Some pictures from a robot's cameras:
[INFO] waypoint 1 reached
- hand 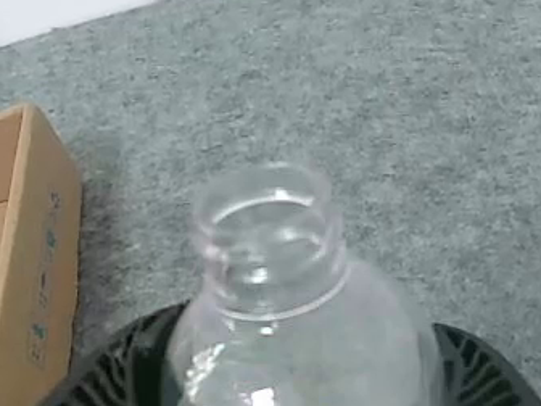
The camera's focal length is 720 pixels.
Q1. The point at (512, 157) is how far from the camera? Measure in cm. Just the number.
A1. 30.3

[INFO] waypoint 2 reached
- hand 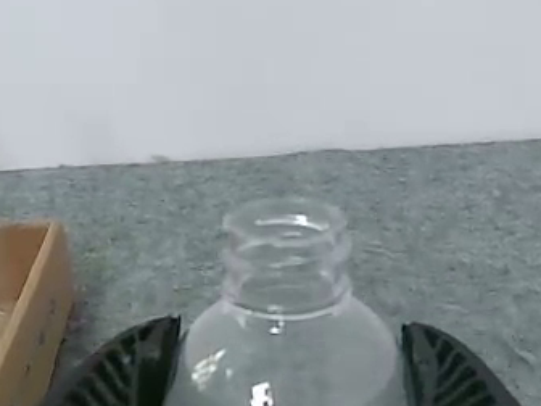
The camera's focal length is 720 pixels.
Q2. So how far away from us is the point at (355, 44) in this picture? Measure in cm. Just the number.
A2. 49.1

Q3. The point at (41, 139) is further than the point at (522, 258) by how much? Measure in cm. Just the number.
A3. 9.6

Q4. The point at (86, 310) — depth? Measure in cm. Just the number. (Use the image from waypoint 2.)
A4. 40.0

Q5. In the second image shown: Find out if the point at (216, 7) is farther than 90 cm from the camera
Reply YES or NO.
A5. NO.

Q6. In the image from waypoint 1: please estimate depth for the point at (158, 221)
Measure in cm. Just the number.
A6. 33.5

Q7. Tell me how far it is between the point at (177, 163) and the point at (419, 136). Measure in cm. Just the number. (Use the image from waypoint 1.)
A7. 11.8

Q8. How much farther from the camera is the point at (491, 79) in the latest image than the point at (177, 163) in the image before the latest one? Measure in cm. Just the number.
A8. 15.3

